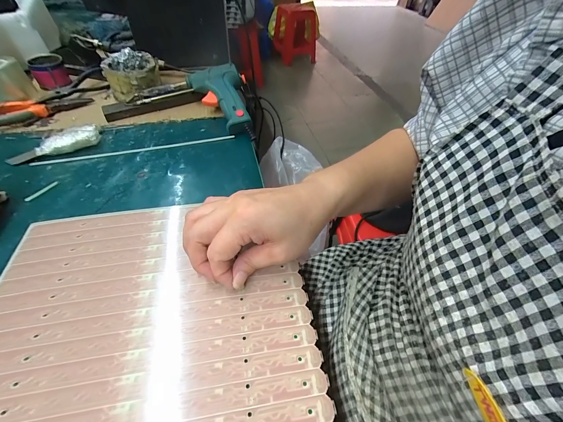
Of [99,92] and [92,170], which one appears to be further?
[99,92]

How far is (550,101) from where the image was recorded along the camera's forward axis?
0.520 feet

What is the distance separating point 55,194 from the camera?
1.128 feet

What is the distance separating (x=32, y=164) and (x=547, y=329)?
0.546 m

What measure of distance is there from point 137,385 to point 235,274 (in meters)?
0.106

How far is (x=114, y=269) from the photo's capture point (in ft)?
0.876

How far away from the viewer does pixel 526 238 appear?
14.1 centimetres

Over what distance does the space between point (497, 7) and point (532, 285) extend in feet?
0.662

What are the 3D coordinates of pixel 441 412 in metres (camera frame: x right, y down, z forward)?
(0.124, 0.156, 0.210)

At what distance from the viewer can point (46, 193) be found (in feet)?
1.131

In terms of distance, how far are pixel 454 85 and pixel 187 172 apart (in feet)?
1.058

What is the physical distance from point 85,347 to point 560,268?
12.35 inches

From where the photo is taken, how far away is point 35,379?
204 millimetres

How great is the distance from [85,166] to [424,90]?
1.430 ft

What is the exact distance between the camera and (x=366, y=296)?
0.972 feet

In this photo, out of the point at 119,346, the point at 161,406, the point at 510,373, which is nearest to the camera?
the point at 510,373

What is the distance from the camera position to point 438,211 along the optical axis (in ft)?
0.650

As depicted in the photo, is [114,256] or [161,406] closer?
[161,406]

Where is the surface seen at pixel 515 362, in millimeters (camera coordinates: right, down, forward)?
(115, 75, 133)

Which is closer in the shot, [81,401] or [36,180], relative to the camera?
[81,401]

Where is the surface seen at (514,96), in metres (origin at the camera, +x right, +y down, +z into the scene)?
(0.147, -0.072, 0.172)

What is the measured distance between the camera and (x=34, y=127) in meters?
0.439

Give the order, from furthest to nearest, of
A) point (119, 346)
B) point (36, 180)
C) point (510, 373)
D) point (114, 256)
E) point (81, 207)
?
point (36, 180) > point (81, 207) > point (114, 256) > point (119, 346) > point (510, 373)
